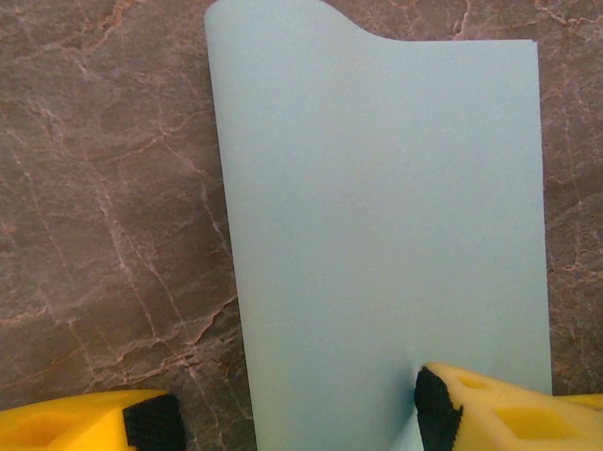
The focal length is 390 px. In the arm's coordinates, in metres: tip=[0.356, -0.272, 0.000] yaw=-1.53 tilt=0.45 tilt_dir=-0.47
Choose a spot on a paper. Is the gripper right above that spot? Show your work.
Paper: pixel (382, 158)
Going straight down, the gripper lands at: (284, 384)
Offset right in the picture ≈ 0.024 m
Offset up in the picture ≈ 0.053 m
Picture right, in the arm's axes = (cos(yaw), sin(yaw)) = (cos(-1.53), sin(-1.53)) = (0.041, -0.999)
Picture up, in the arm's axes = (-sin(yaw), cos(yaw)) = (0.999, 0.041)
Move = offset right × picture right + offset up × picture up = 0.024 × (0.041, -0.999) + 0.053 × (0.999, 0.041) = (0.054, -0.022) m
Target = tip + move = (0.356, -0.272) + (0.054, -0.022) = (0.410, -0.294) m
Distance to move = √(0.054² + (-0.022)²) = 0.058 m
Lined up (within 0.02 m)? 0.058 ≥ 0.02, so no
